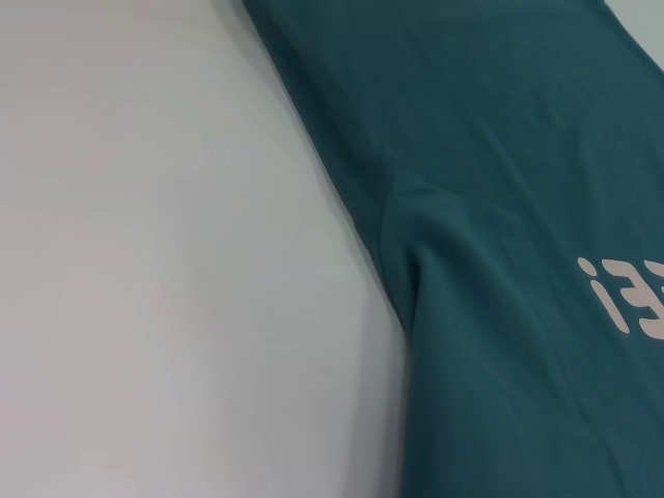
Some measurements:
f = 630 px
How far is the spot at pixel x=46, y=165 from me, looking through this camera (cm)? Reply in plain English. It's 24.5 centimetres away.
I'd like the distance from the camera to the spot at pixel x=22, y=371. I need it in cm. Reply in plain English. That's 18.9 centimetres.
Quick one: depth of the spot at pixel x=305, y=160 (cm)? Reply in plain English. The camera is 31.8 centimetres from the spot at pixel x=305, y=160.
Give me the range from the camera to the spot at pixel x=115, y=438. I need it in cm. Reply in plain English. Roughly 18.8 centimetres from the viewpoint.
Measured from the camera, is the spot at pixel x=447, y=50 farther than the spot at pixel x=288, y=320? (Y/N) Y
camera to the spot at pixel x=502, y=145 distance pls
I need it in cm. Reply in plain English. I'd estimate 41.4 centimetres.
